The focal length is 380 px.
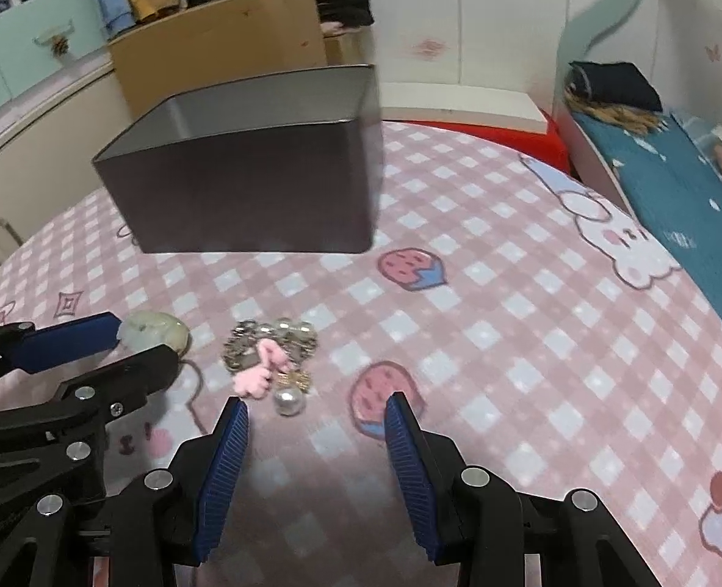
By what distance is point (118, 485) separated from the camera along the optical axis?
0.111m

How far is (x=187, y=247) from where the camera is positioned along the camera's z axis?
0.646 feet

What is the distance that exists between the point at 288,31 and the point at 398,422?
865mm

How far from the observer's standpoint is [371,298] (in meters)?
0.166

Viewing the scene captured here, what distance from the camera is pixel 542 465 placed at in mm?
111

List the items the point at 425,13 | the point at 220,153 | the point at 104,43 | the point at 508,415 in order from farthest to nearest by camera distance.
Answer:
1. the point at 425,13
2. the point at 104,43
3. the point at 220,153
4. the point at 508,415

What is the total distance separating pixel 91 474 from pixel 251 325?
0.325ft

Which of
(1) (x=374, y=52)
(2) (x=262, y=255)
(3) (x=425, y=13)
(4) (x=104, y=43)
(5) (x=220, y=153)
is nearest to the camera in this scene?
(5) (x=220, y=153)

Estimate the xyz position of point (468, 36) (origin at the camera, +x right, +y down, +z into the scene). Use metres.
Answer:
(0.429, -0.952, 1.126)

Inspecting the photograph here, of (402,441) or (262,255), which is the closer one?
(402,441)

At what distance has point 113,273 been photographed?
0.642 ft

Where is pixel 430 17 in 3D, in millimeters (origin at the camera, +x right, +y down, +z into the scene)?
(290, -1012, 1101)

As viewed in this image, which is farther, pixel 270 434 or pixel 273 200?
pixel 273 200

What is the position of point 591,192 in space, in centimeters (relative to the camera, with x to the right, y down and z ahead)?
(15.6, -6.9, 21.3)

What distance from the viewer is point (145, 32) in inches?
23.70

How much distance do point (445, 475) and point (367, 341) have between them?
0.251ft

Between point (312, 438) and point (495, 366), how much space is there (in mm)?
74

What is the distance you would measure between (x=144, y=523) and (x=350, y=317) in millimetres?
117

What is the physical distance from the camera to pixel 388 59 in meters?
1.261

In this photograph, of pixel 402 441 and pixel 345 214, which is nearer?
pixel 402 441

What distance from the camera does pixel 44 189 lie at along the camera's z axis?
586mm

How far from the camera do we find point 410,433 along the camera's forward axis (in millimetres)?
96

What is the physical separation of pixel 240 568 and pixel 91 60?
3.900 ft
